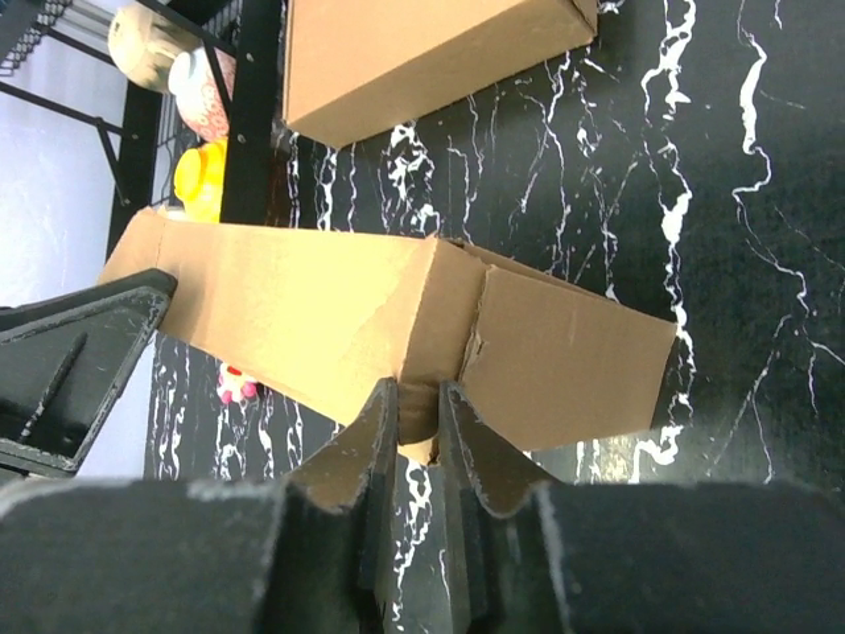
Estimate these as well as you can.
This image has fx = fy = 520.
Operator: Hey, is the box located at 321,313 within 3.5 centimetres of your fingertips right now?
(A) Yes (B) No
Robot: (B) No
